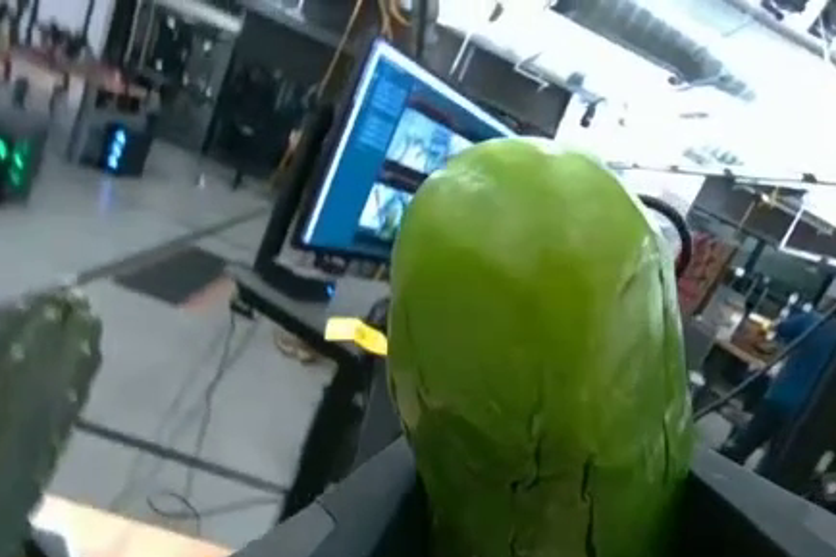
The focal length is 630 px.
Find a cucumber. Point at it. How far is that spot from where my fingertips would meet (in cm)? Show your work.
Where the fingertips would meet: at (540, 461), depth ~ 11.0 cm
Cucumber: at (540, 374), depth ~ 7.1 cm
Ahead = object depth - fingertip depth = 7.1 - 11.0 = -3.9 cm
Right of the fingertips ~ -0.4 cm
Down from the fingertips ~ -1.7 cm
Straight-line distance = sqrt(ahead**2 + right**2 + down**2) = sqrt((-3.9)**2 + (-0.4)**2 + (-1.7)**2) = 4.3 cm
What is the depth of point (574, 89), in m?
4.528
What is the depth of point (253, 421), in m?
2.755
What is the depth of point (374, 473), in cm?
8.6
